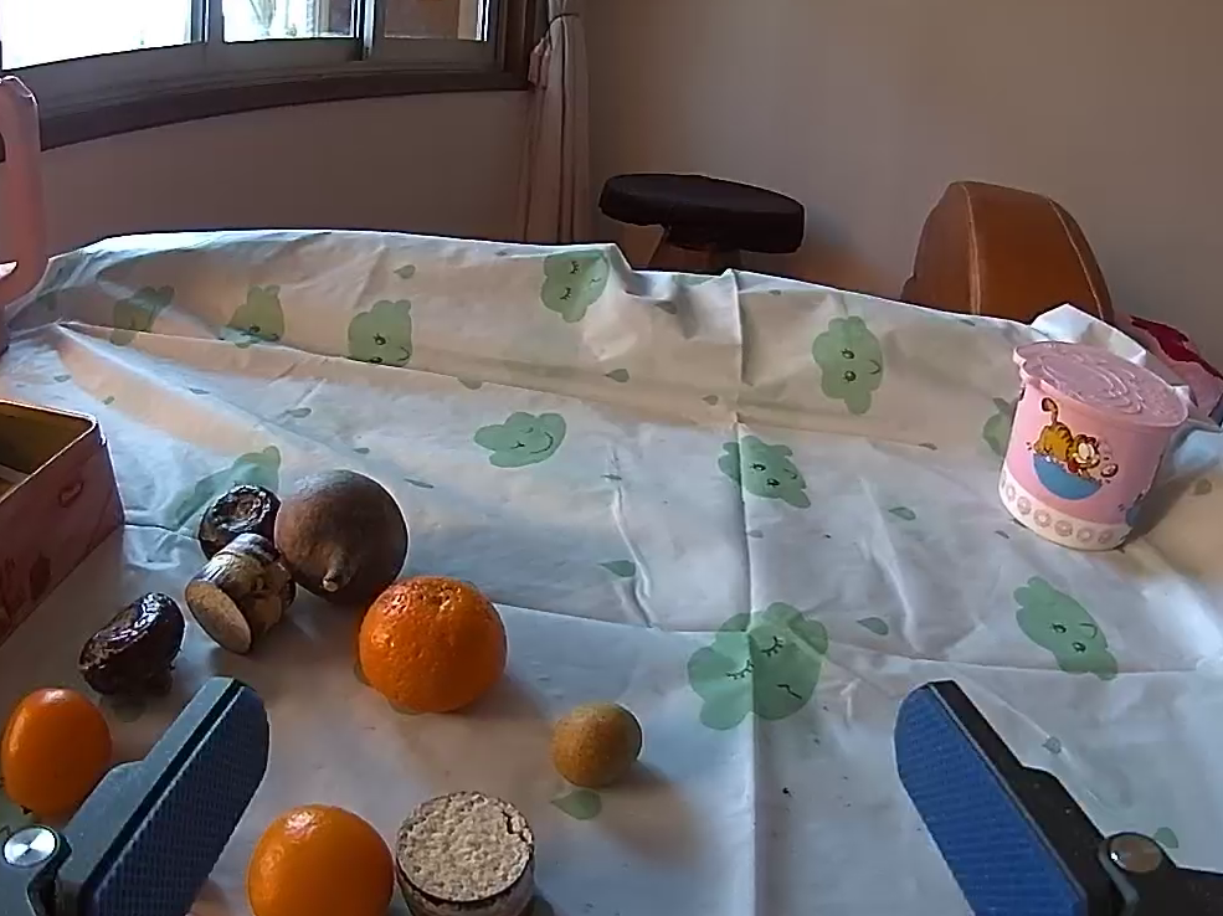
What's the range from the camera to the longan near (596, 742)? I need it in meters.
0.20

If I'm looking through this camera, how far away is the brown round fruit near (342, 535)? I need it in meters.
0.25

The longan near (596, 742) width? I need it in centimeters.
3

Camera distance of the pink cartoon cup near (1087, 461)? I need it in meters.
0.32

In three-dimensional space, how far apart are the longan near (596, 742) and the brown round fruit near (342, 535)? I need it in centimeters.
11

